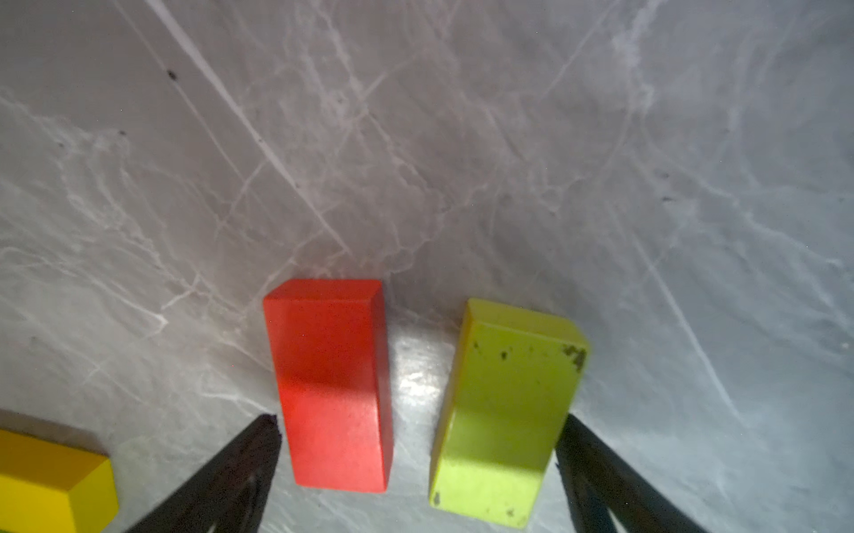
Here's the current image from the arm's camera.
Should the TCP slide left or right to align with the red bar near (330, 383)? Looks like left.
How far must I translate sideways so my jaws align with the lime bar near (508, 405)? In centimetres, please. Best guess: 2.4 cm to the right.
